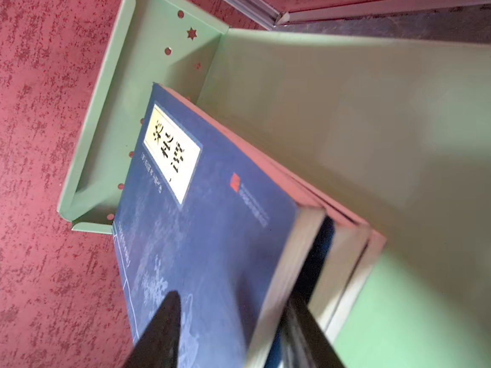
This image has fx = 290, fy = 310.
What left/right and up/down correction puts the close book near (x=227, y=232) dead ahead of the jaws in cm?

left by 0.0 centimeters, up by 1.3 centimeters

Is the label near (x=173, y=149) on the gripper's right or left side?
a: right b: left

b

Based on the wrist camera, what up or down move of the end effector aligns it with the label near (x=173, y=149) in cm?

up by 0.7 centimeters

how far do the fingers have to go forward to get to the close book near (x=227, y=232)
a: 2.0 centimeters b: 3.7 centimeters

a

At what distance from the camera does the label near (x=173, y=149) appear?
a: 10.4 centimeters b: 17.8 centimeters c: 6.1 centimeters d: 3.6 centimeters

b

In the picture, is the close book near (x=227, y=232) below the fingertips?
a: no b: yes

a

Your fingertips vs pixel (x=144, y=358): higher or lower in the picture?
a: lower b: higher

b

